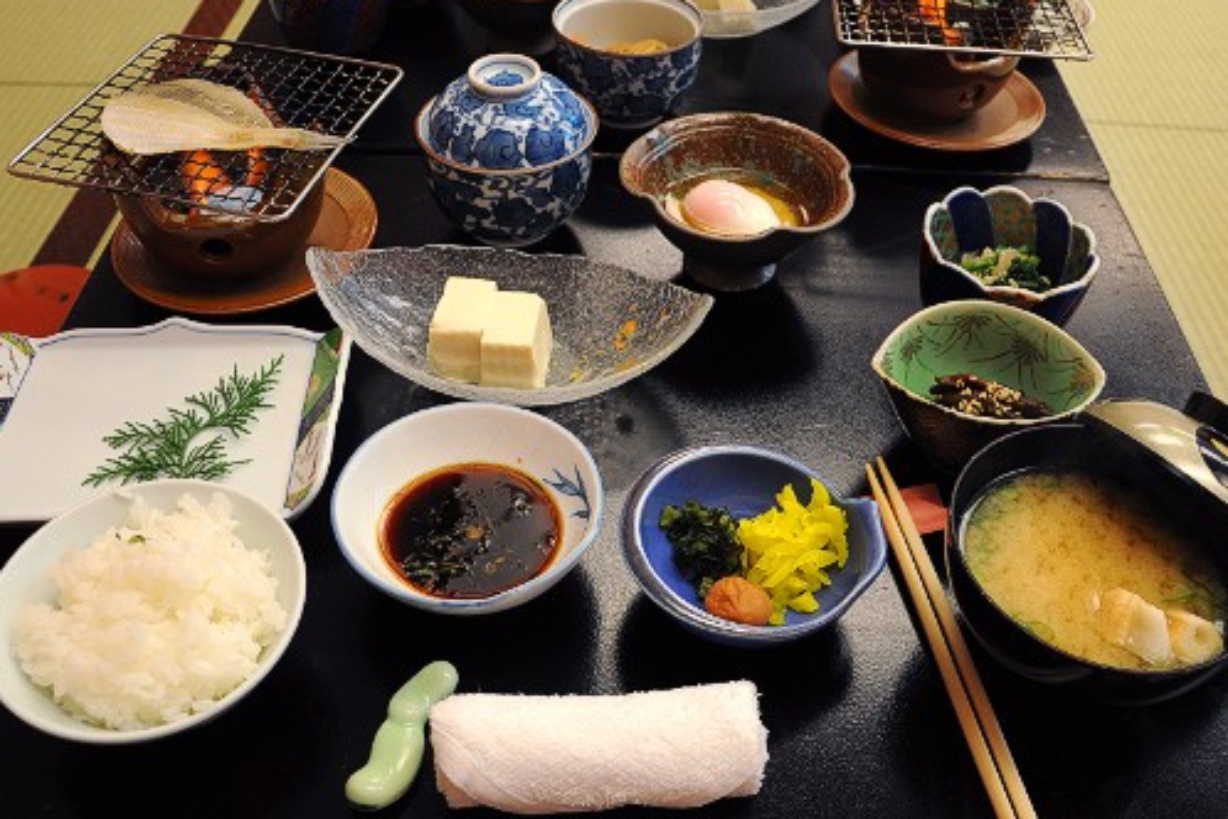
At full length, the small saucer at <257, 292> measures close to 13 cm.
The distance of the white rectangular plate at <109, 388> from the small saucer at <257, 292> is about 9 cm.
